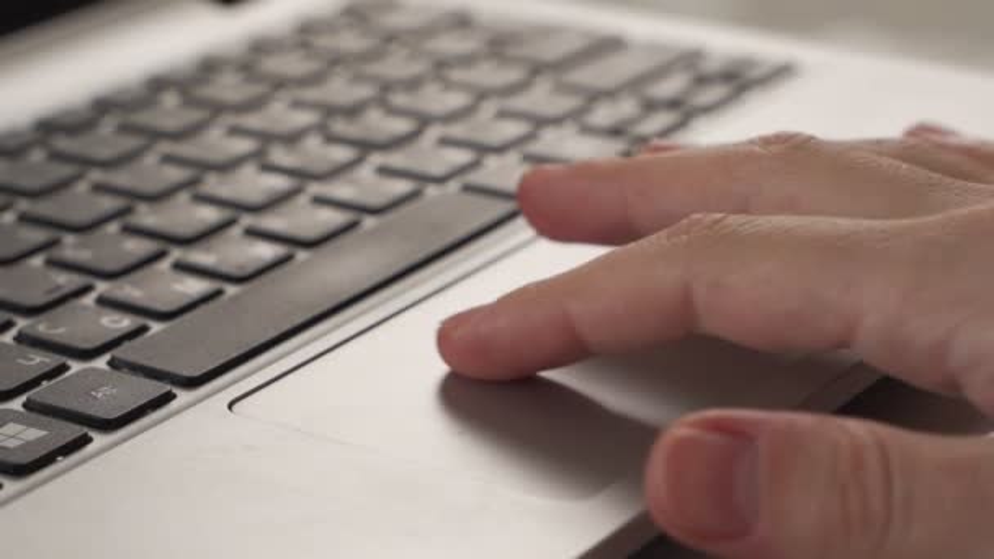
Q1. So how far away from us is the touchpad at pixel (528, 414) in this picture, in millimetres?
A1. Around 354 millimetres

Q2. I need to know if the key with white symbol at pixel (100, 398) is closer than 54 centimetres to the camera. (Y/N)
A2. Y

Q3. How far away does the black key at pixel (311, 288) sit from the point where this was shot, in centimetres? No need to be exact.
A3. Around 40 centimetres

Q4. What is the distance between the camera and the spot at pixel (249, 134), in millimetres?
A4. Around 477 millimetres

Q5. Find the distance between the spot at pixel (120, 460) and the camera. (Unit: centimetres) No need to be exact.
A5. Around 35 centimetres

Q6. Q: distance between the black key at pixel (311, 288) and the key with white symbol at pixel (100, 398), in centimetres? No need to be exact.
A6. Around 5 centimetres

